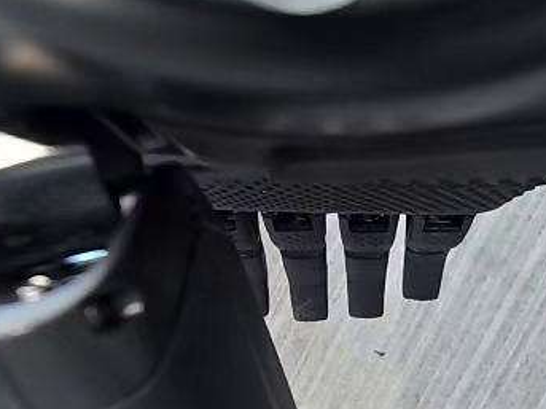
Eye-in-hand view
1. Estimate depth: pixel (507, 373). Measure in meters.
about 0.668 m
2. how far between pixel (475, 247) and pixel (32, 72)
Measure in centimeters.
about 79.9 cm
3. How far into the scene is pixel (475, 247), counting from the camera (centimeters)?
about 76.3 cm
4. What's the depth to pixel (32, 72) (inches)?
about 2.1 in
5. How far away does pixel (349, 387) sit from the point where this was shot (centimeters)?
about 89.6 cm
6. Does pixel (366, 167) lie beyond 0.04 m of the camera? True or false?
true
